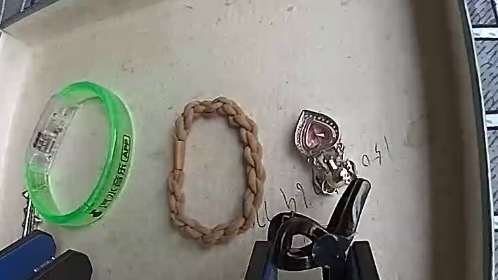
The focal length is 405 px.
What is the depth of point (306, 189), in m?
0.156
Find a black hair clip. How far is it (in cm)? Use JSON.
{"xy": [325, 237], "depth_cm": 11.7}
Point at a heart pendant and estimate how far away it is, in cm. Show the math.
Location: (316, 132)
Edges: (303, 159), (341, 141)
Span in the image = sqrt((341 - 303)**2 + (159 - 141)**2) = 42 px
True span ~ 1.6 cm
Distance from the camera = focal length * true span / span in the image = 405 * 1.6 / 42 = 15.4 cm
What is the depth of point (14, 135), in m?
0.225
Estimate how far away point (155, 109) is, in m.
0.187
